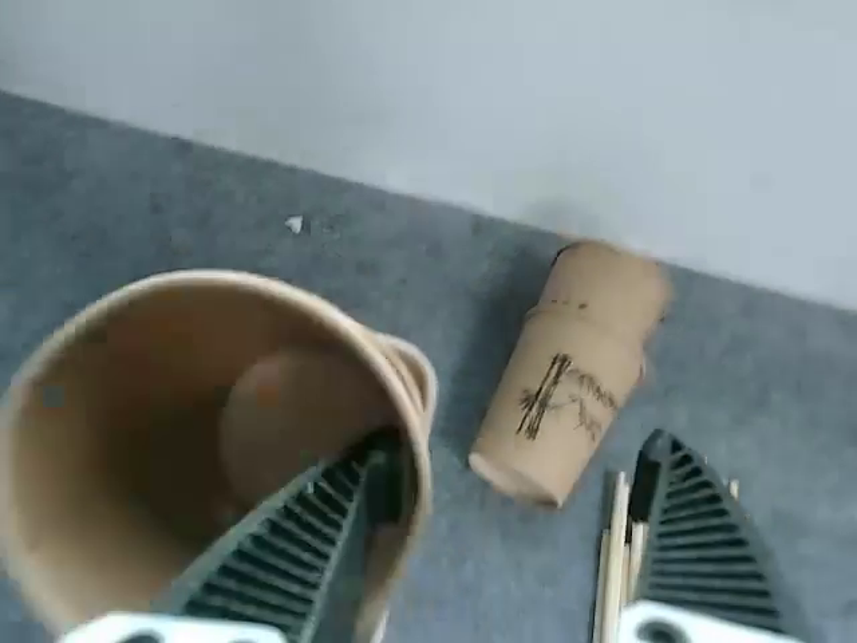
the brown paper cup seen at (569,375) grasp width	5.8cm
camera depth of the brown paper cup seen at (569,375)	30.7cm
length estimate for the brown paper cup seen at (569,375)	10.1cm
